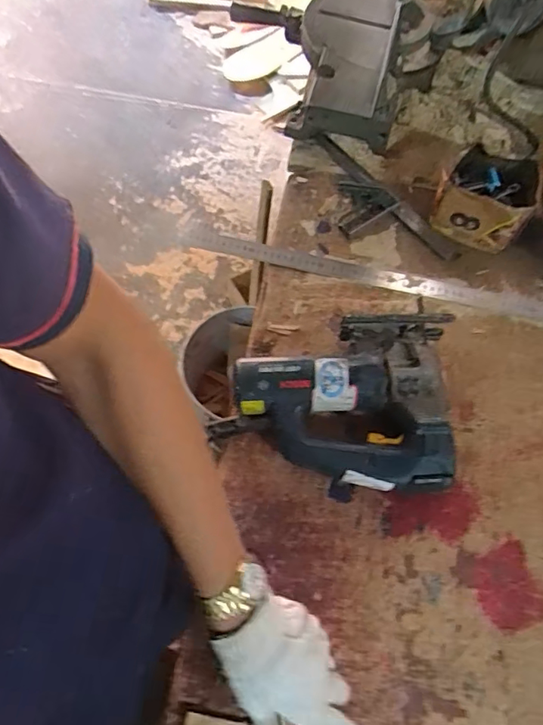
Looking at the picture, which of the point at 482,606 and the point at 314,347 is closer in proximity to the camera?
the point at 482,606

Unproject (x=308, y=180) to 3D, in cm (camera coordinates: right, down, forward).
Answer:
(5.4, -26.3, 76.7)

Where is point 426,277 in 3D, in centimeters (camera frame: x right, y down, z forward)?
(20.6, -11.3, 70.4)

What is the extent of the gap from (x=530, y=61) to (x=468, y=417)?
1.760 ft

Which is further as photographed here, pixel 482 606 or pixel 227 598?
pixel 482 606

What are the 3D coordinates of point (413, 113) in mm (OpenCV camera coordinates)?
(219, -383, 819)

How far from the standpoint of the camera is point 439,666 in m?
0.516

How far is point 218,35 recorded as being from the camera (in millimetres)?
1830

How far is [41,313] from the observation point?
0.277 meters

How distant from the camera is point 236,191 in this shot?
1.628m

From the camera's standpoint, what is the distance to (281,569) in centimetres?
55.1

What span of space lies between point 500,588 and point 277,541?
23.6 cm

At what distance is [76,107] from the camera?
177.8cm

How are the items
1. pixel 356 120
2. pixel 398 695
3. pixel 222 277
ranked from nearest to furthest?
pixel 398 695, pixel 356 120, pixel 222 277

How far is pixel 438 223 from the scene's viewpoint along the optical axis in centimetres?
72.2

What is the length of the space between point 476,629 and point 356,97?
0.691 m

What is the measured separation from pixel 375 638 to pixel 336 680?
7.3 cm

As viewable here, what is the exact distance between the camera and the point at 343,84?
778 mm

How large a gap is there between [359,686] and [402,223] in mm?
563

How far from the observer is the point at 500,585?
55.1 centimetres

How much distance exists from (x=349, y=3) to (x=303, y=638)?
91.4 centimetres

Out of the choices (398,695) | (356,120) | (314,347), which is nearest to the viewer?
(398,695)

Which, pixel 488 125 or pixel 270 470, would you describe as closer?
pixel 270 470
